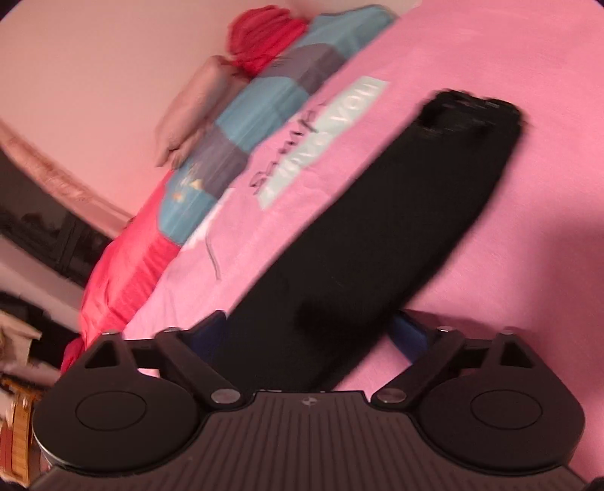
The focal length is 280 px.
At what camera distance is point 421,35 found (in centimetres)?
24.7

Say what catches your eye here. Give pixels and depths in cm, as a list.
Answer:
- pants (396, 226): 15.7 cm

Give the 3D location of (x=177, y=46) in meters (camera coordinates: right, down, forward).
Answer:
(-0.622, -0.943, 0.987)

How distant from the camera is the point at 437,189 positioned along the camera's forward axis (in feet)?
0.486

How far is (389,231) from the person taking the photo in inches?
6.23

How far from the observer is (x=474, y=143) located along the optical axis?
14.1cm

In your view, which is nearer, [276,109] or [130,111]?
[276,109]

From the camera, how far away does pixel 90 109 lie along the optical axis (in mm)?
977

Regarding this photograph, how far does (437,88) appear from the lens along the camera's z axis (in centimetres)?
19.3

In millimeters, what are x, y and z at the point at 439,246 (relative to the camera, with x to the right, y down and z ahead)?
(67, 1, 135)

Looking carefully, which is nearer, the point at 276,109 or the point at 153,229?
the point at 276,109

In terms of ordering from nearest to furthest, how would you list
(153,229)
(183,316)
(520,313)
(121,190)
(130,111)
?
(520,313) → (183,316) → (153,229) → (130,111) → (121,190)

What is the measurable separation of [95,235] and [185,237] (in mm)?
1402

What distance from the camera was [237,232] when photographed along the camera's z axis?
1.024ft

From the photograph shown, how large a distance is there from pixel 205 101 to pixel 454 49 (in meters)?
0.964

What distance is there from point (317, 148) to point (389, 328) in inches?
7.90

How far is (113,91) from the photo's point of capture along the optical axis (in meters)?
0.985

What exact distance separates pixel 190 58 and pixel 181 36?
0.449ft
